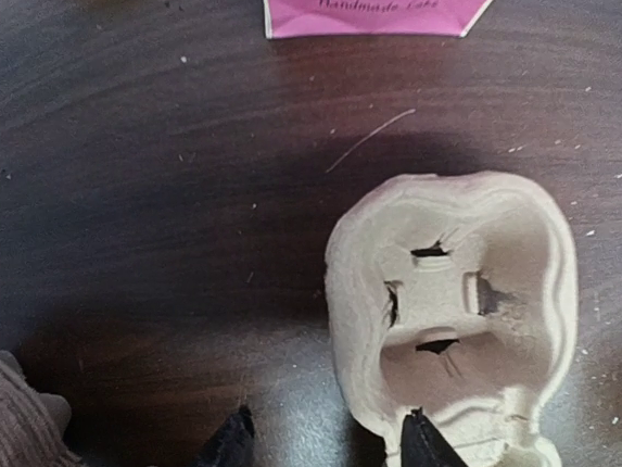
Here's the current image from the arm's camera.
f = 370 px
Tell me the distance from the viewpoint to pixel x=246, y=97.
Pixel x=246, y=97 sits about 17.4 cm away.
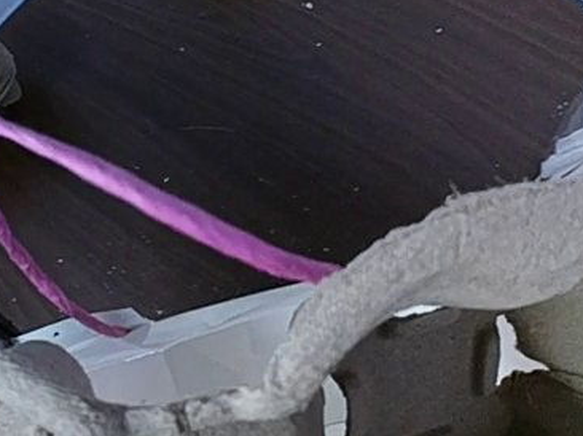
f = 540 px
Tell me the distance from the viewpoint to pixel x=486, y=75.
Pixel x=486, y=75 sits about 48.1 cm away.
